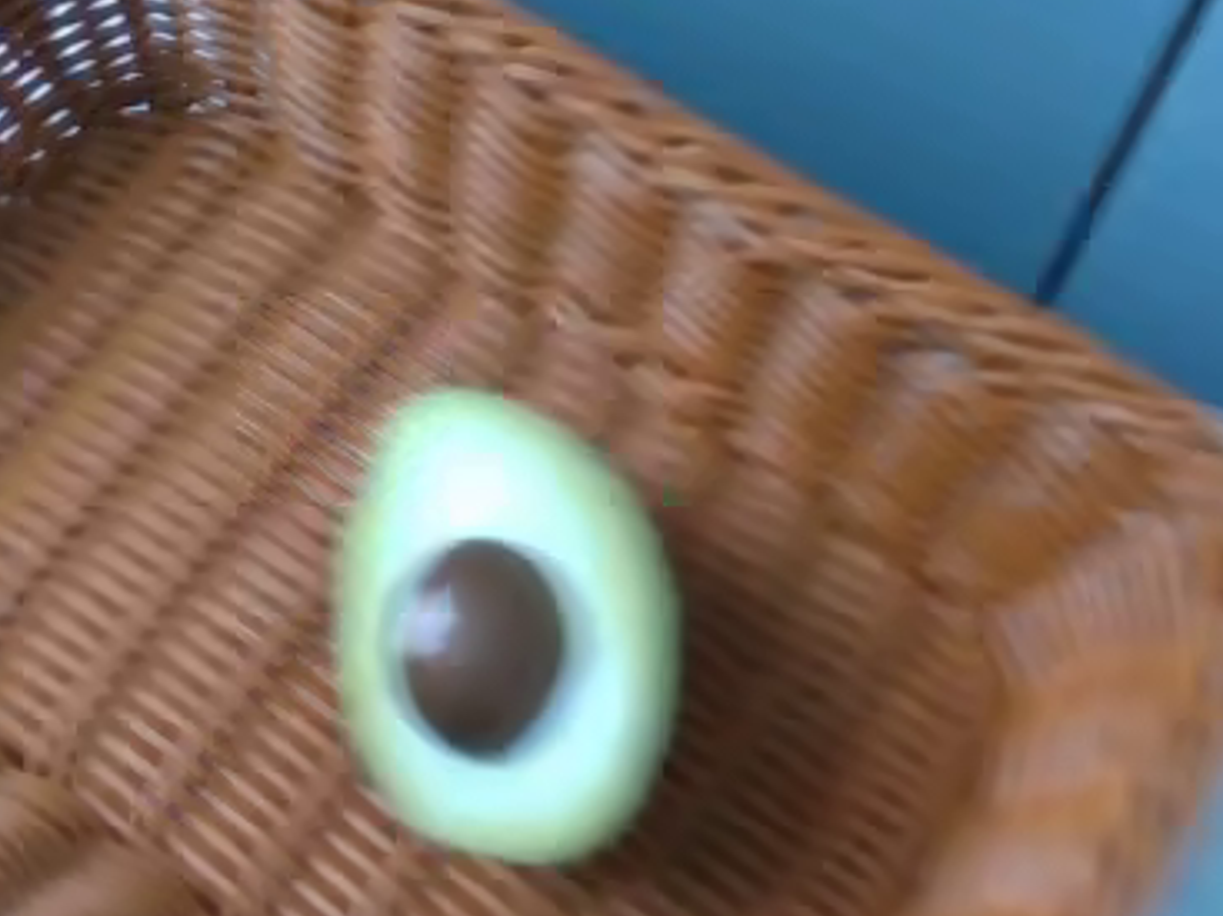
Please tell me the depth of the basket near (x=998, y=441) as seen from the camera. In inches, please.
~15.5 inches
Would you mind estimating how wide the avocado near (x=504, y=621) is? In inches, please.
~2.6 inches
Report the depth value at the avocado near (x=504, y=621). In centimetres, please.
~36.1 centimetres
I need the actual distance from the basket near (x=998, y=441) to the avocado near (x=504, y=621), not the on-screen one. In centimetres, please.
~10.3 centimetres
